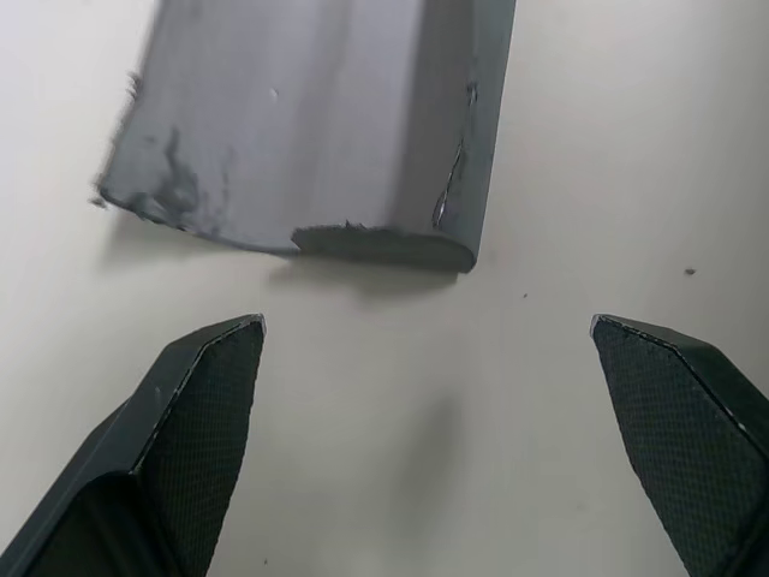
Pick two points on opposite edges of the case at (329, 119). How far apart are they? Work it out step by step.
Actual size ≈ 11.2 cm
Edges: (129, 99), (495, 137)
Apparent size = sqrt((495 - 129)^2 + (137 - 99)^2) = 368 px
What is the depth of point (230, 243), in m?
0.170
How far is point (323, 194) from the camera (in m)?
0.170
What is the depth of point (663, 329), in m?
0.085
